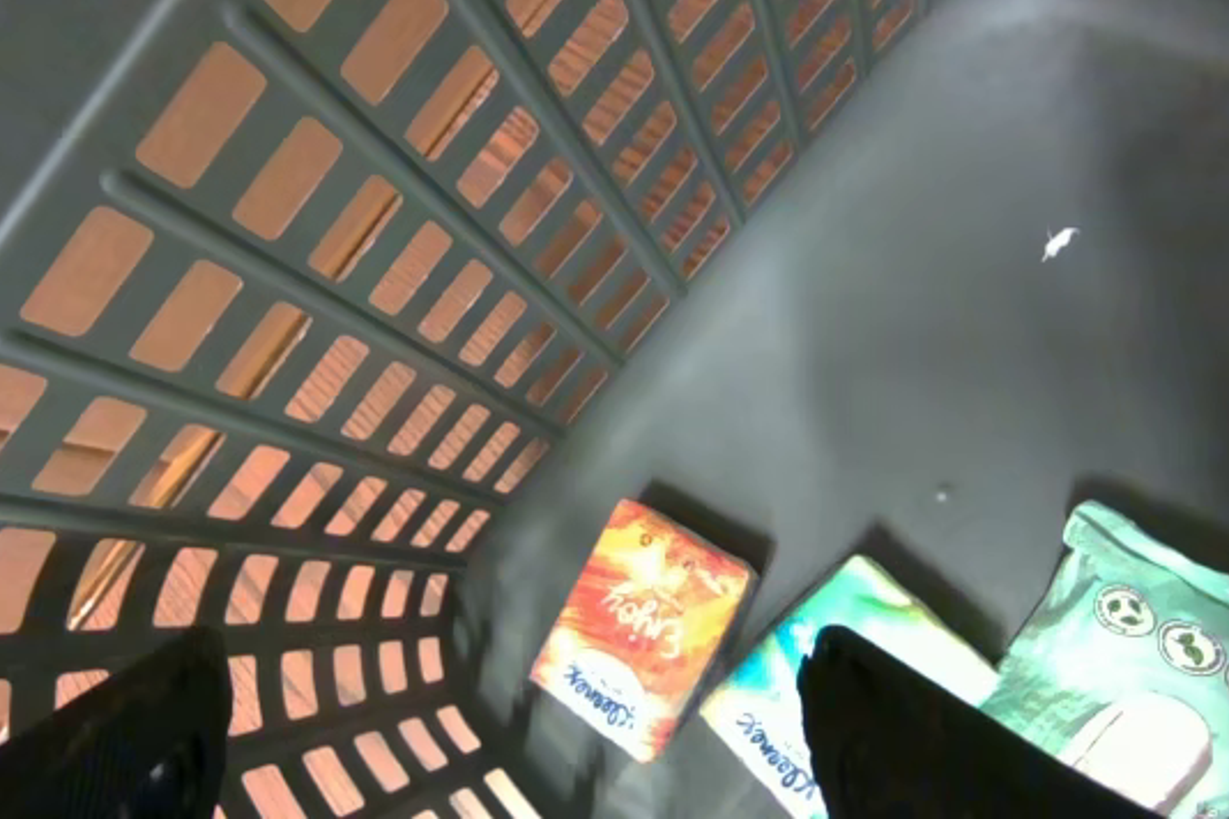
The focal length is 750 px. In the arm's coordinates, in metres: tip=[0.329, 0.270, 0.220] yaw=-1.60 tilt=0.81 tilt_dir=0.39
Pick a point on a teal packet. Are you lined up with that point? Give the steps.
Teal packet: at (1115, 693)
Spot straight below the gripper: (705, 638)
Offset right in the picture: about 0.106 m
Offset up in the picture: about -0.011 m
Picture right, in the arm's axes = (cos(yaw), sin(yaw)) = (cos(-1.60), sin(-1.60)) = (-0.029, -1.000)
Picture up, in the arm's axes = (-sin(yaw), cos(yaw)) = (1.000, -0.029)
Move = offset right * picture right + offset up * picture up = 0.106 * (-0.029, -1.000) + (-0.011) * (1.000, -0.029) = (-0.014, -0.106) m
Goal = tip + move = (0.329, 0.270) + (-0.014, -0.106) = (0.315, 0.164) m
Distance to move = sqrt((-0.014)^2 + (-0.106)^2) = 0.107 m
Lined up (within 0.02 m)? 0.107 >= 0.02, so no
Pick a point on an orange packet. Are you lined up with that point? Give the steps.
Orange packet: at (634, 638)
Spot straight below the gripper: (705, 638)
Offset right in the picture: about -0.024 m
Offset up in the picture: about 0.000 m
Picture right, in the arm's axes = (cos(yaw), sin(yaw)) = (cos(-1.60), sin(-1.60)) = (-0.029, -1.000)
Picture up, in the arm's axes = (-sin(yaw), cos(yaw)) = (1.000, -0.029)
Move = offset right * picture right + offset up * picture up = -0.024 * (-0.029, -1.000) + 0.000 * (1.000, -0.029) = (0.001, 0.024) m
Goal = tip + move = (0.329, 0.270) + (0.001, 0.024) = (0.330, 0.294) m
Distance to move = sqrt(0.001^2 + 0.024^2) = 0.024 m
Lined up (within 0.02 m)? 0.024 >= 0.02, so no
